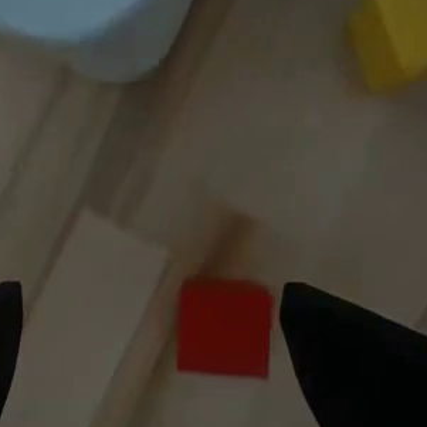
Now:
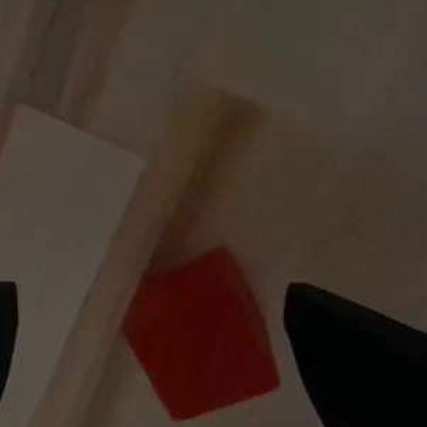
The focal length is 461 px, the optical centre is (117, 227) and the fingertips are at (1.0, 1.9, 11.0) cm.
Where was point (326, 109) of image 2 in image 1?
[303, 218]
